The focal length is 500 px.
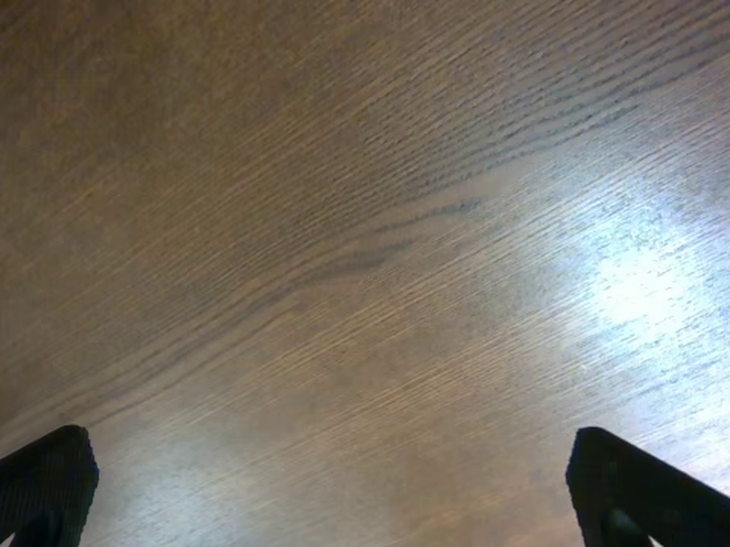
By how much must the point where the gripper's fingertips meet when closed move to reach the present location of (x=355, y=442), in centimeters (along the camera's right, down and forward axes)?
(0.1, 6.5, 19.5)

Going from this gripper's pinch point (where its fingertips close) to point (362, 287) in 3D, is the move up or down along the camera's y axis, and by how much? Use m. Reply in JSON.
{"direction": "up", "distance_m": 0.027}

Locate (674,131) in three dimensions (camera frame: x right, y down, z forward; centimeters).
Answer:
(13.6, -6.3, 22.6)

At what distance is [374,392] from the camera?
27.5 cm

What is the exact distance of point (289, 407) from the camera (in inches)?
10.86

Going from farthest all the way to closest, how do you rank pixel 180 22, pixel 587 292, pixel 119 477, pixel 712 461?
pixel 712 461 > pixel 119 477 > pixel 587 292 > pixel 180 22

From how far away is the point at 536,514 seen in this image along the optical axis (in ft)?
1.067

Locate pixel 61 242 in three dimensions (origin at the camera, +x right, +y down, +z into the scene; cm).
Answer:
(-14.5, -1.5, 22.5)

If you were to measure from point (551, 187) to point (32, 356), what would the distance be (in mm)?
277

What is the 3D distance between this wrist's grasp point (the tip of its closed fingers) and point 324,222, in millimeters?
149

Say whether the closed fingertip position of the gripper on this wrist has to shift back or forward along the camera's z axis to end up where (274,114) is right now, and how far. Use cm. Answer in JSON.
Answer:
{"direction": "forward", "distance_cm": 11.4}

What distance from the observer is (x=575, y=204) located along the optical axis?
0.237 metres

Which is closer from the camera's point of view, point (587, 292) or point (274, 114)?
point (274, 114)

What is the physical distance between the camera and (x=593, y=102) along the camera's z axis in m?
0.218

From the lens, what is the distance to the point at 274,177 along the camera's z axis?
22.0cm

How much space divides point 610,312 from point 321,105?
7.09 inches

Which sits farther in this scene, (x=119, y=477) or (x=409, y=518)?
(x=409, y=518)

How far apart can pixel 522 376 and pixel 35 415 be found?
0.275 m

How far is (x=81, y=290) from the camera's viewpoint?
9.32 inches

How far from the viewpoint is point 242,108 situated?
0.207 metres

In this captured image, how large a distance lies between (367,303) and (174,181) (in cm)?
10.9

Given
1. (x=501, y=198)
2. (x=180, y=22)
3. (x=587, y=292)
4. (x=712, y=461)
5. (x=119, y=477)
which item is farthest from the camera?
(x=712, y=461)

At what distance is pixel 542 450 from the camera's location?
0.302 metres

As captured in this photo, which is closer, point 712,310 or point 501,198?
point 501,198

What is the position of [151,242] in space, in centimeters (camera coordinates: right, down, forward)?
(-10.2, -1.5, 22.9)

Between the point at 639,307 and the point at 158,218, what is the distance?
24.4cm

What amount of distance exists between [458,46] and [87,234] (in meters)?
0.187
